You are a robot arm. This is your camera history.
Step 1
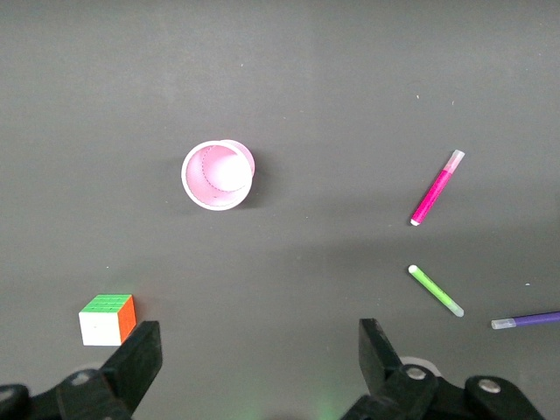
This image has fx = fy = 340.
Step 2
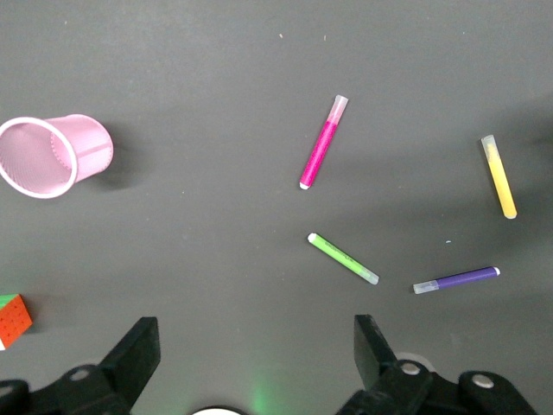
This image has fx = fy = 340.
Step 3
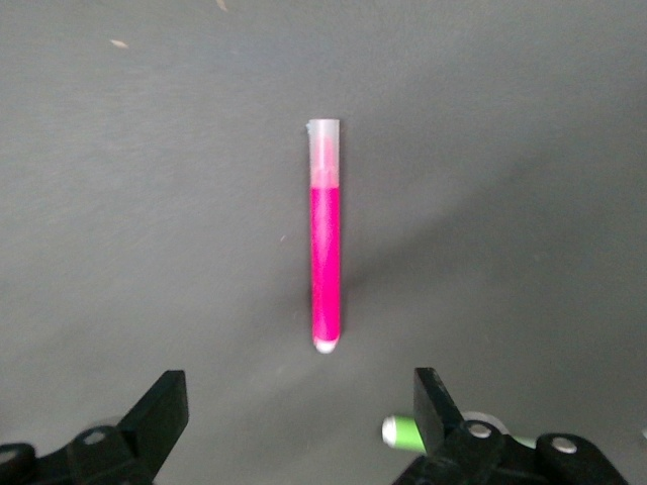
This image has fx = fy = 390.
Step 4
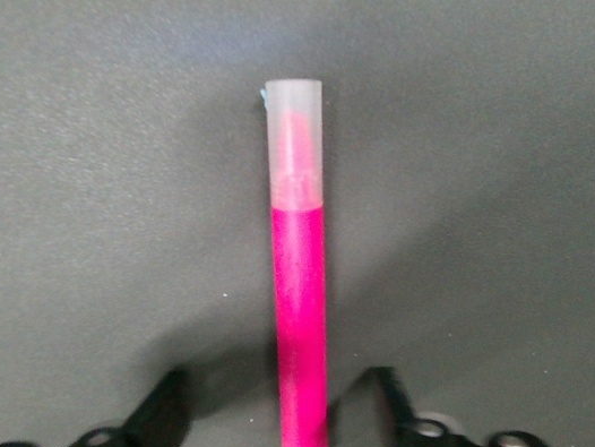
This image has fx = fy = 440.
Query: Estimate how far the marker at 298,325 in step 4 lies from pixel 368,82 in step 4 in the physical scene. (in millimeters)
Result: Going straight from pixel 368,82 in step 4 to the marker at 298,325 in step 4 covers 76 millimetres.
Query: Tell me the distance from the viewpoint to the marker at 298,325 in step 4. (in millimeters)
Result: The picture puts the marker at 298,325 in step 4 at a depth of 135 millimetres.
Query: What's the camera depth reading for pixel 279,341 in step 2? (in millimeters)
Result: The range from the camera to pixel 279,341 in step 2 is 575 millimetres.
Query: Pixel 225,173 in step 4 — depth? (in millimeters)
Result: The range from the camera to pixel 225,173 in step 4 is 136 millimetres.
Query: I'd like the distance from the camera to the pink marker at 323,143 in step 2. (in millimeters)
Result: Along the camera's viewing axis, the pink marker at 323,143 in step 2 is 451 millimetres out.
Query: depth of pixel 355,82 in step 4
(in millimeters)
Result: The distance between the lens and pixel 355,82 in step 4 is 131 millimetres.
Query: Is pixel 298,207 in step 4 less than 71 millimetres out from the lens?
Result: No
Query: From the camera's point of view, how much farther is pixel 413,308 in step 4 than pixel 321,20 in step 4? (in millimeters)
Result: Compared with pixel 321,20 in step 4, pixel 413,308 in step 4 is farther from the lens by 22 millimetres.
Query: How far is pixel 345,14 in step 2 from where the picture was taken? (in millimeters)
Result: The range from the camera to pixel 345,14 in step 2 is 407 millimetres.
